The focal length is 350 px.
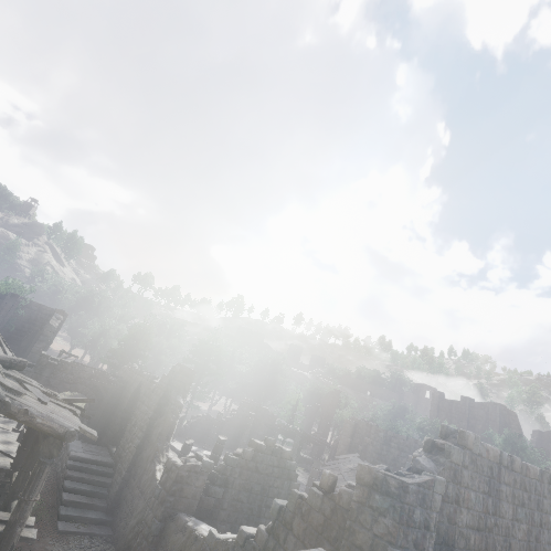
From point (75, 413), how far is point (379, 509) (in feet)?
34.1

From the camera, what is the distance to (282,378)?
58814 millimetres

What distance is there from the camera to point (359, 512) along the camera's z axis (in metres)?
7.66

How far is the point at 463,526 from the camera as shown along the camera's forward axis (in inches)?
338

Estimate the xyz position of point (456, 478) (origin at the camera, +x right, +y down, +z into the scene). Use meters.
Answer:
(4.43, 4.92, 8.57)

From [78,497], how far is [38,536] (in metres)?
2.75

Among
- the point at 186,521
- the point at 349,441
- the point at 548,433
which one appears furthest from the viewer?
the point at 548,433

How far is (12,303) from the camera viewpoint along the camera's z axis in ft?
129

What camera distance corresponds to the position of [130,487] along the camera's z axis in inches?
700

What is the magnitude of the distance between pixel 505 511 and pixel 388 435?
21.7 meters

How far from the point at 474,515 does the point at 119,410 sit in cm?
2246

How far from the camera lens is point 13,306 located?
39438mm

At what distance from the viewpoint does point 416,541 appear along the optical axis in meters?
7.10

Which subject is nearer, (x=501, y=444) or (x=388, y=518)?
(x=388, y=518)

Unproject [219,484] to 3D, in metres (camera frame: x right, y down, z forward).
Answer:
(-2.29, 8.79, 15.55)

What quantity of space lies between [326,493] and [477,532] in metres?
3.85

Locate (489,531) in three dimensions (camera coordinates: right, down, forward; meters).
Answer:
(5.63, 6.69, 9.25)

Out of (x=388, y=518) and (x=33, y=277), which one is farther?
(x=33, y=277)

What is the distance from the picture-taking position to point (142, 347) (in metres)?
37.8

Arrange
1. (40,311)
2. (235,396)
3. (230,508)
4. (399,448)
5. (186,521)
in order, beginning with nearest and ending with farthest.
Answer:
1. (186,521)
2. (230,508)
3. (399,448)
4. (40,311)
5. (235,396)

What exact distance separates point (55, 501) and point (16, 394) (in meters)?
11.0

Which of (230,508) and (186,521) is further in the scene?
(230,508)

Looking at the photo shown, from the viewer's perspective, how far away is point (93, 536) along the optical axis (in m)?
16.5
